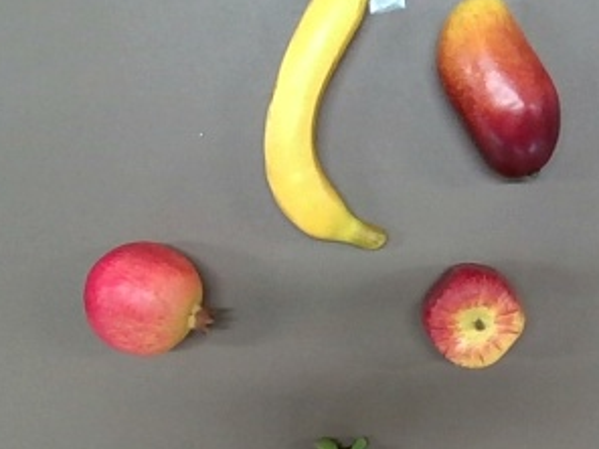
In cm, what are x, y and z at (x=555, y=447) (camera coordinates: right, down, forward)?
(19.4, 17.0, 57.1)

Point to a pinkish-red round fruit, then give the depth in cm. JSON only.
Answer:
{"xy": [142, 298], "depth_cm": 52.2}

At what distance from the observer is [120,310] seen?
0.524 metres

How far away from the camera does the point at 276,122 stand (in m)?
0.524

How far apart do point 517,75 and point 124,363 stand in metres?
0.352

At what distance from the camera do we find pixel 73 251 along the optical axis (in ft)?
1.947

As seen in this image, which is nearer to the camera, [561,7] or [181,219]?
[561,7]

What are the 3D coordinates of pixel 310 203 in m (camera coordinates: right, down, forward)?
(0.009, -0.014, 0.536)

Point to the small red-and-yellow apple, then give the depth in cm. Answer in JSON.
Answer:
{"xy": [472, 314], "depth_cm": 50.1}

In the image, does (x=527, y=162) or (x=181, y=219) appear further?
(x=181, y=219)

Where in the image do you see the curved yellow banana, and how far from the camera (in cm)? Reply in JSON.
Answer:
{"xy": [304, 116], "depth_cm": 52.2}

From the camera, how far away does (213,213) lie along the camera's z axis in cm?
57.6

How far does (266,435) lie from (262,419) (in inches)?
0.53

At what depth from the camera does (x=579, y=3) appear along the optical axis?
52.3 centimetres

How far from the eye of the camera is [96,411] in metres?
0.611

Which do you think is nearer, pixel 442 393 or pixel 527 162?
pixel 527 162

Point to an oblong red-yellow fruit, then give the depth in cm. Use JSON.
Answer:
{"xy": [500, 85], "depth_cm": 48.4}

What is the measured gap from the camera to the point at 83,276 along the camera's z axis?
59.5 cm

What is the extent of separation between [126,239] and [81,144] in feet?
0.243

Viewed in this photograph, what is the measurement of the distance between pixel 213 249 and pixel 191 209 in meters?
0.033

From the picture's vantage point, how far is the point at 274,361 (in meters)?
0.587
